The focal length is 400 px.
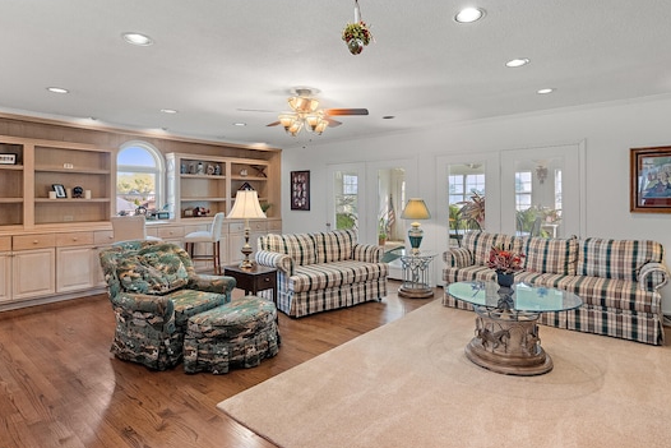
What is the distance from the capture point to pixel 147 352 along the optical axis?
3181 mm

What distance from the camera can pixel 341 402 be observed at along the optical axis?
2.61 metres

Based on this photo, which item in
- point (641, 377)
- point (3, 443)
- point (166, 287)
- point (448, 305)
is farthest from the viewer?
point (448, 305)

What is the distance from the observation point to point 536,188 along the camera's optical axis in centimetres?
505

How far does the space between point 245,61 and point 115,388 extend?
8.43 feet

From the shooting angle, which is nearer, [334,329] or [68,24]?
[68,24]

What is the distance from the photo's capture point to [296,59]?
304 cm

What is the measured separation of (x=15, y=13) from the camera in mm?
2337

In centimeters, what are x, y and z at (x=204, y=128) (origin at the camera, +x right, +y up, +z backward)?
(-201, 148, -616)

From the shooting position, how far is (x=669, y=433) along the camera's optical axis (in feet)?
7.21

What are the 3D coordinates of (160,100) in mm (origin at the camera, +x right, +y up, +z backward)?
(-1925, 1369, -4401)

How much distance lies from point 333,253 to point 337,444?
3.27 metres

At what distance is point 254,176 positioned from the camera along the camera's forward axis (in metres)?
8.23

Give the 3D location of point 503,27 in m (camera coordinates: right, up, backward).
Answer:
(1.07, 1.25, -2.44)

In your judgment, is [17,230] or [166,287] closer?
[166,287]

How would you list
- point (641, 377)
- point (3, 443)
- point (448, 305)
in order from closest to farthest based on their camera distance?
1. point (3, 443)
2. point (641, 377)
3. point (448, 305)

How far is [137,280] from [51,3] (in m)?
2.10

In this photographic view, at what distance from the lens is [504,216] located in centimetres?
533

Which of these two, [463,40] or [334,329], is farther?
[334,329]

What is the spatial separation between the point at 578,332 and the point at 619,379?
3.47 feet

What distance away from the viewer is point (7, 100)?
4463 millimetres

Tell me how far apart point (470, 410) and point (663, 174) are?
3568 millimetres

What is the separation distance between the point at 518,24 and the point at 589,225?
10.6ft
